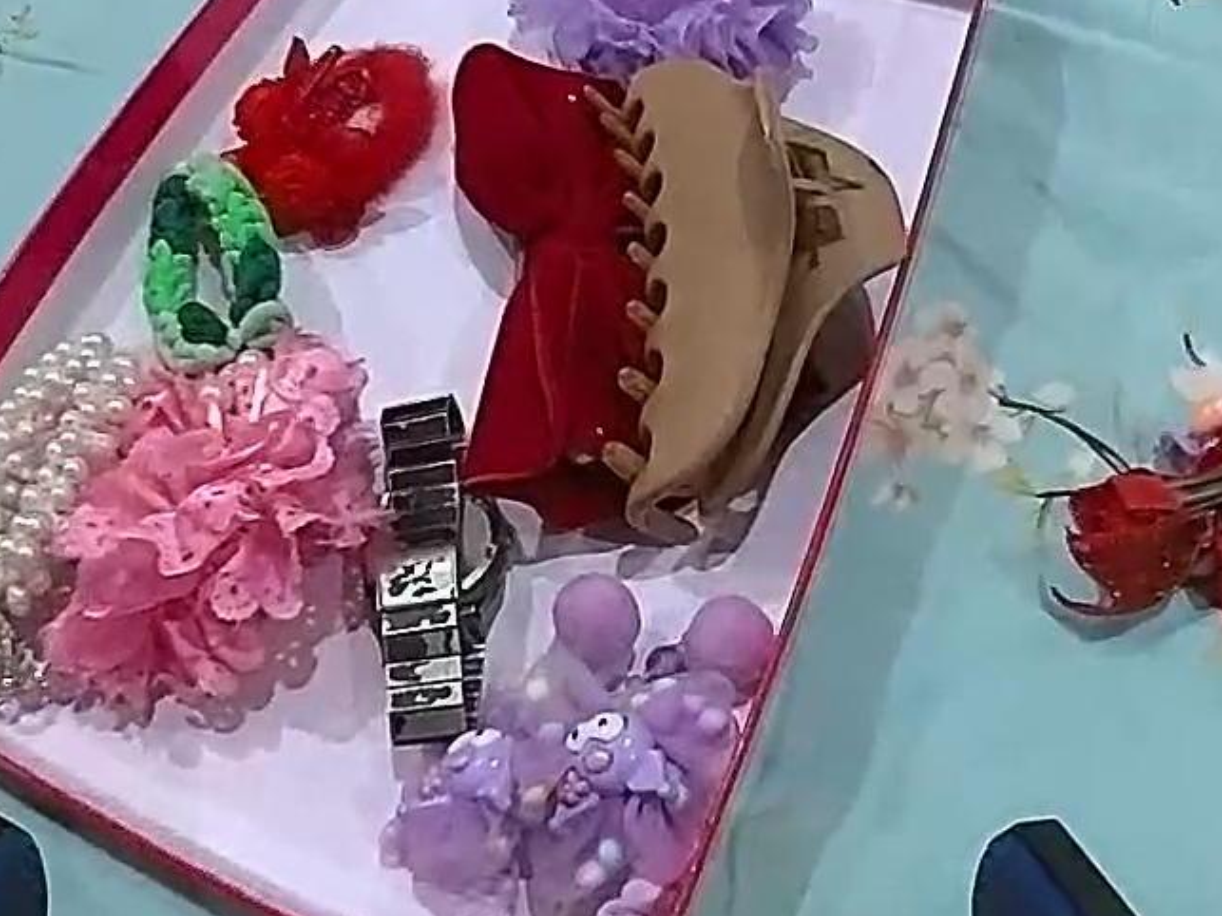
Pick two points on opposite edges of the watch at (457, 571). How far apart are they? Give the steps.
Real span ≈ 2.5 cm
Edges: (381, 568), (507, 574)
Span in pixels = √((507 - 381)² + (574 - 568)²) = 126 px
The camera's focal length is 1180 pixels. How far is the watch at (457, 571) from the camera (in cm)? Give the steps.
Depth = focal length × real span / span in pixels = 1180 × 2.5 / 126 = 23.4 cm
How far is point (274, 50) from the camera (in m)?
0.339
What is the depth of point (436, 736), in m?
0.214
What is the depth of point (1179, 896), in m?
0.180
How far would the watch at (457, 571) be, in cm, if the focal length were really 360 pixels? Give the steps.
Depth = focal length × real span / span in pixels = 360 × 2.5 / 126 = 7.1 cm
